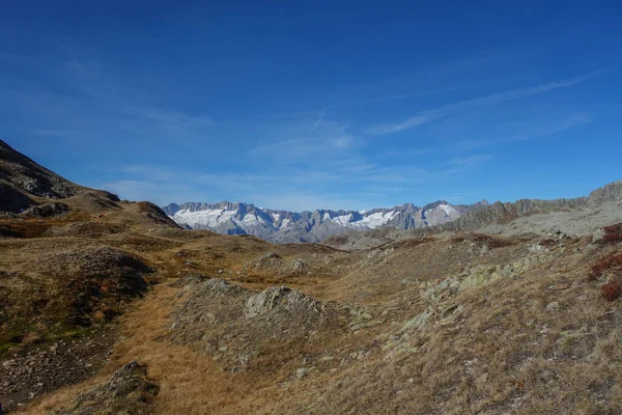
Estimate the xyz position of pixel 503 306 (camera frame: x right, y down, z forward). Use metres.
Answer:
(9.94, 5.12, 18.00)

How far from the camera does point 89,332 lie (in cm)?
3397

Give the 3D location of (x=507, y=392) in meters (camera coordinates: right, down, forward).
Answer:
(6.78, 6.38, 12.01)

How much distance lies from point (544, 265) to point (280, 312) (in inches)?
827

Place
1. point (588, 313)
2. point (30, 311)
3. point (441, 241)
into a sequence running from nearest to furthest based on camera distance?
point (588, 313) < point (30, 311) < point (441, 241)

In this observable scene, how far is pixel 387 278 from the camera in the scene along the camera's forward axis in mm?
47125

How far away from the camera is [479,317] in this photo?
18016mm

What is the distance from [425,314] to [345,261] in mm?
57603

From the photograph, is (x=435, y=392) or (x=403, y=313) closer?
(x=435, y=392)

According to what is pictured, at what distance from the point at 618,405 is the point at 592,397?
0.74 meters

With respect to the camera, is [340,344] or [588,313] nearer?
[588,313]

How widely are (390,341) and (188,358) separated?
16694 millimetres

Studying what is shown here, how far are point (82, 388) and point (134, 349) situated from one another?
23.5ft

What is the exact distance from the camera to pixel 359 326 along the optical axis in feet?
88.4

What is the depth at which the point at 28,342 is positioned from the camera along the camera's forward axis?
29.5m

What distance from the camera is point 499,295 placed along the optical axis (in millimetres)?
19922

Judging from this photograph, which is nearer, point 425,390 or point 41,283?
point 425,390

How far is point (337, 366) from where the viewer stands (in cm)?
2172

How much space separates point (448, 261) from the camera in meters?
47.9

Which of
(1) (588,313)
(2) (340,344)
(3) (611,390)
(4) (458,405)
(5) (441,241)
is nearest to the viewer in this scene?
(3) (611,390)

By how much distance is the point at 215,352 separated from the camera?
2842 cm

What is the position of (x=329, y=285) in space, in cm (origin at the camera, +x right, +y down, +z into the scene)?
(292, 1261, 5609)

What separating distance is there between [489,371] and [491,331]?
340cm
